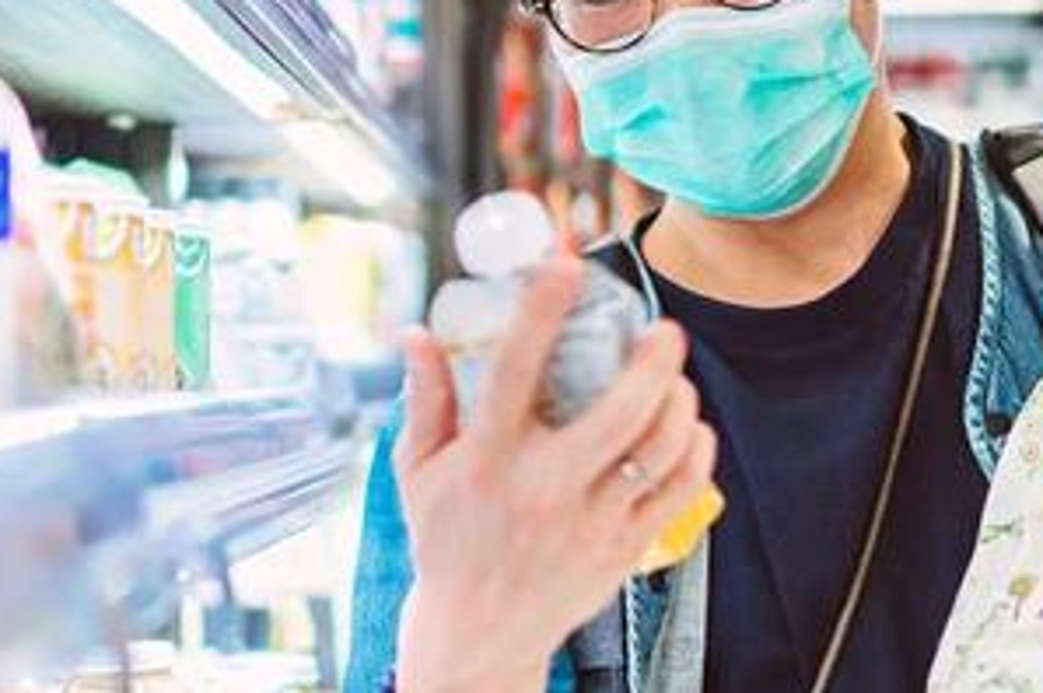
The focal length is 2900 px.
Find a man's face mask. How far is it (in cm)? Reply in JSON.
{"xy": [733, 99], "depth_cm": 123.6}
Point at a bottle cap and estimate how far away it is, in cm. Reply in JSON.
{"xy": [502, 236], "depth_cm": 95.7}
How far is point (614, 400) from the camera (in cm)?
91.1
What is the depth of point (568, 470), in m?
0.914
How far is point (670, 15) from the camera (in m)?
1.223
